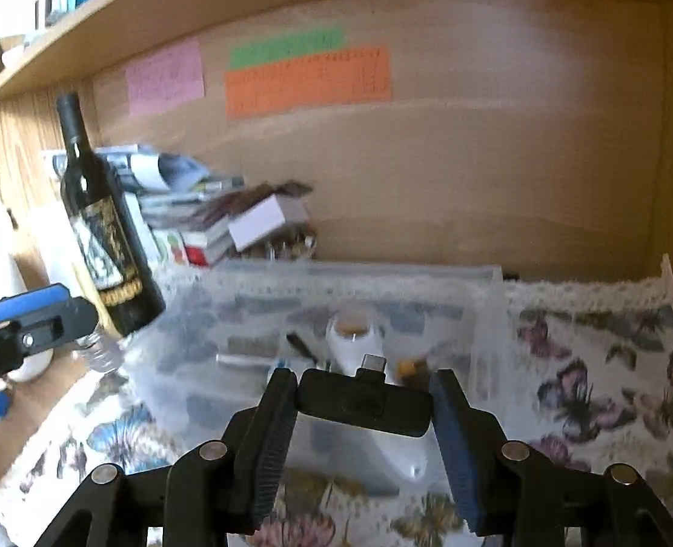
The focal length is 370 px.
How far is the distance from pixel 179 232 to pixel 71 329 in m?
0.27

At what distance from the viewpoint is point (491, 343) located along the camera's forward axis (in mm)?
298

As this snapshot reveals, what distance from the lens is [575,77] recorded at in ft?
0.94

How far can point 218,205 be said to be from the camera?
40.0cm

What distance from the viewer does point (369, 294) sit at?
38.9 centimetres

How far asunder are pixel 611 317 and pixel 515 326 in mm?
105

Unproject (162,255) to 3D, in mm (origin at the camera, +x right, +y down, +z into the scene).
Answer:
(-208, -23, 413)

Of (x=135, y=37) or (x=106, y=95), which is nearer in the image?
(x=135, y=37)

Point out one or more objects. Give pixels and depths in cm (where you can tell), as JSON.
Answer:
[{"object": "butterfly-print cloth", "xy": [644, 403], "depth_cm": 19.8}, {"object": "black adapter", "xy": [362, 403], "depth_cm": 11.4}, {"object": "clear plastic bin", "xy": [492, 312]}]

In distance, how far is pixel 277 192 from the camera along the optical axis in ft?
1.34

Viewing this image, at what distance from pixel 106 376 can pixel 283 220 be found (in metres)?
0.25

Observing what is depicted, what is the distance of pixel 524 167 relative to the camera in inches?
13.94

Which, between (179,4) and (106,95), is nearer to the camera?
(179,4)

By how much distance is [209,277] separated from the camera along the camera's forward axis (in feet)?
1.34

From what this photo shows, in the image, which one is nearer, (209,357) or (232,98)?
(209,357)

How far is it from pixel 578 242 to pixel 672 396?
21.9 centimetres

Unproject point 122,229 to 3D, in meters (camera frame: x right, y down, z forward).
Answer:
(-0.233, -0.050, 0.356)

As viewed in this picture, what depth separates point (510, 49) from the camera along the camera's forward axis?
11.79 inches
